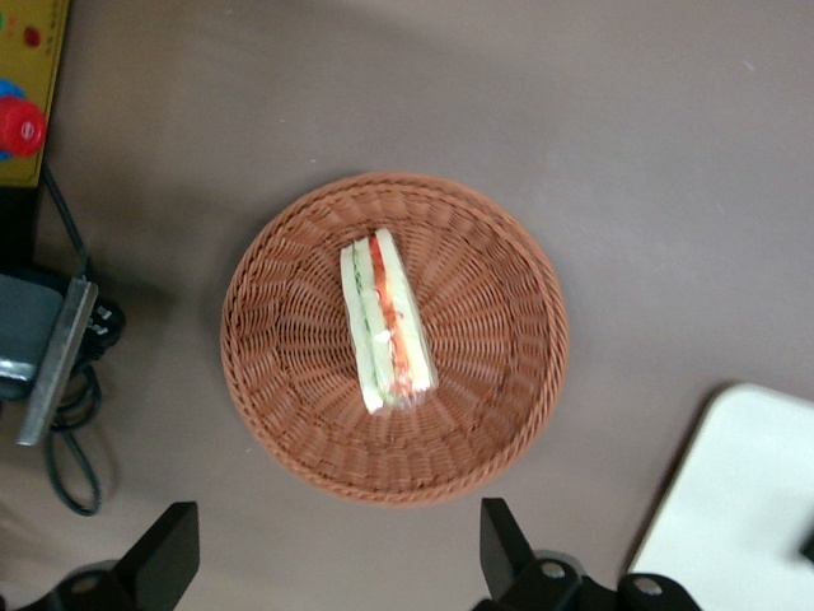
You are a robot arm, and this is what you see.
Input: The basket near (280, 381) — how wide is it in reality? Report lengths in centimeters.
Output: around 29.2 centimeters
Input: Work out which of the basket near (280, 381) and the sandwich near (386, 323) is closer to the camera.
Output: the sandwich
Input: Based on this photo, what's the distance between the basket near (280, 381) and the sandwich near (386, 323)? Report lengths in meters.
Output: around 0.151 meters
